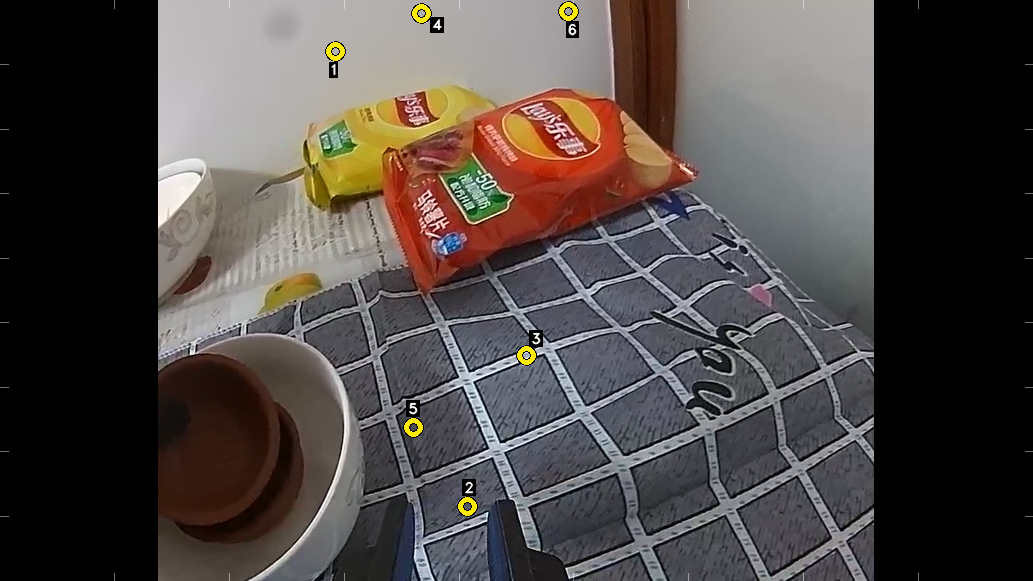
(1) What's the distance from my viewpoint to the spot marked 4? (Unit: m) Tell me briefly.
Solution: Depth: 0.416 m.
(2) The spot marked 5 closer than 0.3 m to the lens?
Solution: yes
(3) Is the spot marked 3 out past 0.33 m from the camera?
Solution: no
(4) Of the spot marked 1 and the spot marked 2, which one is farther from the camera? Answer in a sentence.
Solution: That's the spot marked 1.
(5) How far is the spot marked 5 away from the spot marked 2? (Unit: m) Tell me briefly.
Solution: Looks like 0.053 m.
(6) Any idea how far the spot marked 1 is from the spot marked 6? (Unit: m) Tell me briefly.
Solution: About 0.248 m, straight-line.
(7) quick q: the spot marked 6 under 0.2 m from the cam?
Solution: no
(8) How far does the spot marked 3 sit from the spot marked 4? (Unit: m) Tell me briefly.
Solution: Around 0.374 m.
